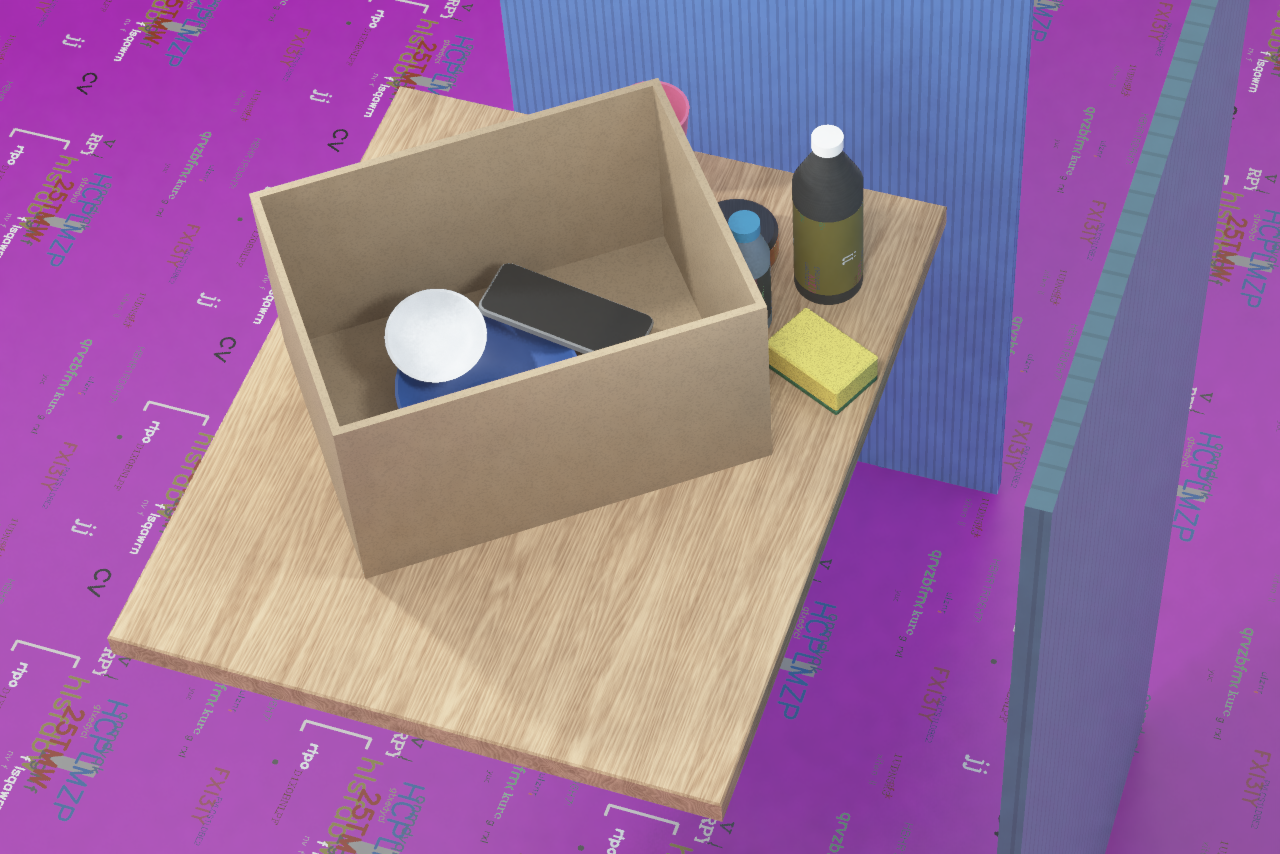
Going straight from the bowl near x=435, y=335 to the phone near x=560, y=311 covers 0.12 metres.
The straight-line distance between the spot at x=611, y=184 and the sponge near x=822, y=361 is 0.27 metres.
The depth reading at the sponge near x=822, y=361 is 2.87 metres.
